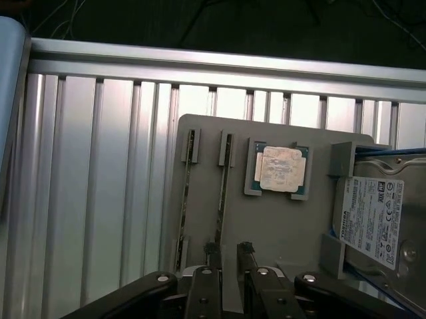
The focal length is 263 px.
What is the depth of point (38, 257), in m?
0.271
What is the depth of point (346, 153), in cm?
24.2
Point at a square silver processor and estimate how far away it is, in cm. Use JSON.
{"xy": [279, 169], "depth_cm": 25.8}
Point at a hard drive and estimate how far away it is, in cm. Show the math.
Location: (376, 219)
Edge pixels: (379, 152), (379, 288)
Span in pixels = 288 - 152 = 136 px
Actual span ~ 10.5 cm
Distance from the camera = focal length * actual span / span in pixels = 263 * 10.5 / 136 = 20.3 cm
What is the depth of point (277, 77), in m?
0.282
